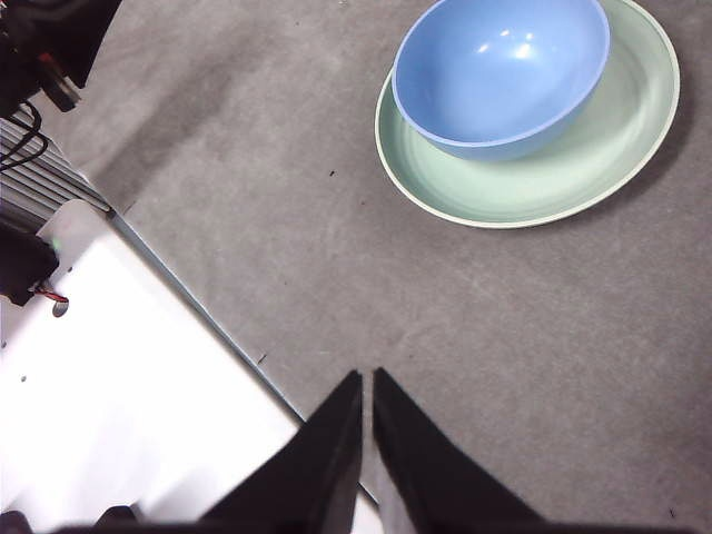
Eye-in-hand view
The camera is separated from pixel <451, 17> by 14.4 inches.
The depth gap between the green plate at <623, 134> and the farther white base panel at <124, 379> is 2.9 inches.
The blue bowl at <501, 69> lies at a distance from the green plate at <623, 134> of about 3.9 inches.
